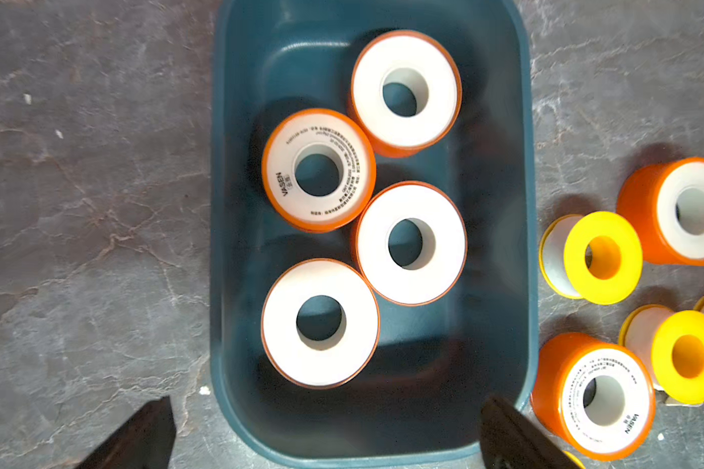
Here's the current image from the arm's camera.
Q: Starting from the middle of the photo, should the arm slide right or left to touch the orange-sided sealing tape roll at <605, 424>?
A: right
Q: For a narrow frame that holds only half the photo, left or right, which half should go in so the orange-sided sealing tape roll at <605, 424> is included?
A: right
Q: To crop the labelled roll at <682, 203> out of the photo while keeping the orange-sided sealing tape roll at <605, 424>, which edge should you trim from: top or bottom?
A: top
